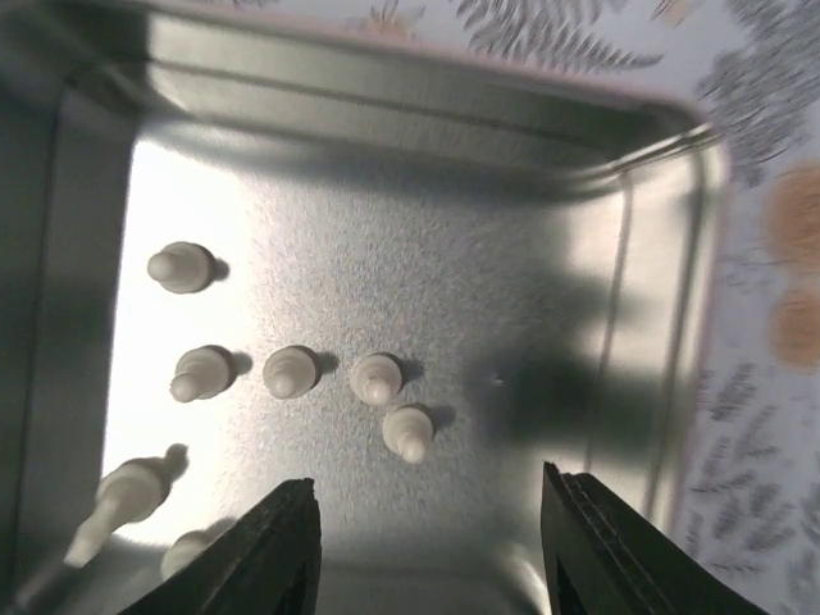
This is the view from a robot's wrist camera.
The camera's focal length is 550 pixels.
Is the tray seen at column 16, row 258 higher or lower than the gripper's aim point in the wrist camera, and by what distance? A rough figure will do.
Answer: In the wrist camera image, the vertical offset of the tray seen at column 16, row 258 from the gripper's pointing line is 0.02 m up.
If I'm looking through this camera, how far away is the tray seen at column 16, row 258? A rough figure will do.
Answer: The camera's distance to the tray seen at column 16, row 258 comes out to 0.15 m.
What direction, left or right, puts the gripper in line with the tray seen at column 16, row 258?
Answer: To center on the tray seen at column 16, row 258, the arm must translate left.
